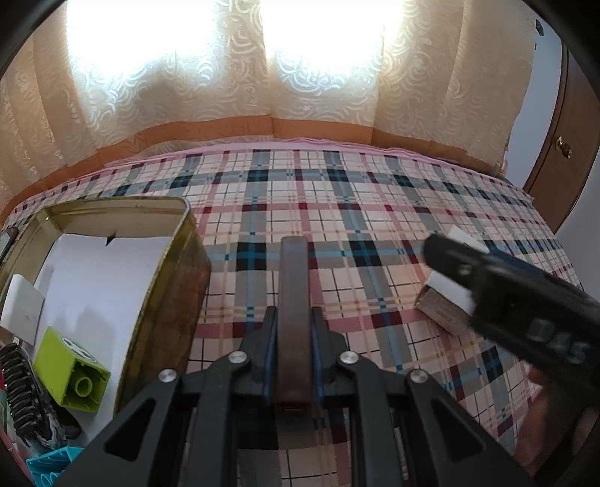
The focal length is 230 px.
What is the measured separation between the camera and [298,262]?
12.3 cm

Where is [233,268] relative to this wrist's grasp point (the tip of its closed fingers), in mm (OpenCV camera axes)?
(-40, -27, 19)

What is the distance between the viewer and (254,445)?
8.3cm

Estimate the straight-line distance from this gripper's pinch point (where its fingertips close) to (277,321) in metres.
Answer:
0.026

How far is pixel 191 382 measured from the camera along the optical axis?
0.067 m

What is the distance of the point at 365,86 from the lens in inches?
8.79

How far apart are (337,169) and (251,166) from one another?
0.095 meters

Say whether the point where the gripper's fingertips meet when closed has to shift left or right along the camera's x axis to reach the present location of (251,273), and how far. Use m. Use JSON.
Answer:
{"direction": "left", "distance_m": 0.027}

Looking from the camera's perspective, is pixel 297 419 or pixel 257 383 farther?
pixel 297 419

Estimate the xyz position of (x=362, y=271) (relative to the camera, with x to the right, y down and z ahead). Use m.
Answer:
(0.048, 0.010, 0.155)

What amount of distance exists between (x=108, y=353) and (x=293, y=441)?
0.381 feet

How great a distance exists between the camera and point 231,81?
0.681 feet

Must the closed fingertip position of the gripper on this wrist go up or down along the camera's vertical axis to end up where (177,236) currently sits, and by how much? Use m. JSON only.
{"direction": "up", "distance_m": 0.044}

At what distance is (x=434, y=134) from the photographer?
0.920 feet

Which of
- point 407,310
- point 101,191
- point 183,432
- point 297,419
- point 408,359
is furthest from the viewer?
point 101,191

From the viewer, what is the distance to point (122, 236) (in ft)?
0.474

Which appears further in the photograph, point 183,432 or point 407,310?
point 407,310

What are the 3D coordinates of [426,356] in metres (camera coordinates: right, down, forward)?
(0.082, 0.062, 0.115)

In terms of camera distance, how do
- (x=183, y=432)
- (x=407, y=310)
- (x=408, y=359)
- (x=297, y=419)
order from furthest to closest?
1. (x=407, y=310)
2. (x=408, y=359)
3. (x=297, y=419)
4. (x=183, y=432)

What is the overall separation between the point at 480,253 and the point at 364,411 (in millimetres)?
83

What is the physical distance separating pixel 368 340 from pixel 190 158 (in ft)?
0.886

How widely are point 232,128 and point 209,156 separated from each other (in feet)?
0.182

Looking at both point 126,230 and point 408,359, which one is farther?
point 126,230

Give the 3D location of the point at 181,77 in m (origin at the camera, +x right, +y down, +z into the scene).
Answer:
(-0.141, -0.225, 0.196)

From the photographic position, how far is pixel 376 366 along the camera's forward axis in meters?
0.072

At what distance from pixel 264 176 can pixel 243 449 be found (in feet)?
0.739

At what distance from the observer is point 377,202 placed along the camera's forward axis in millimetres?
206
